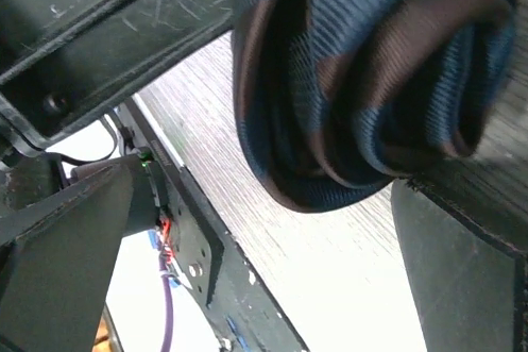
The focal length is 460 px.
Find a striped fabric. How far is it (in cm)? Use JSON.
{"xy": [374, 33], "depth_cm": 8.6}
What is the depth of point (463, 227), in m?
0.096
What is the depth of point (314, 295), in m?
0.214
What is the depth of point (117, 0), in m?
0.128
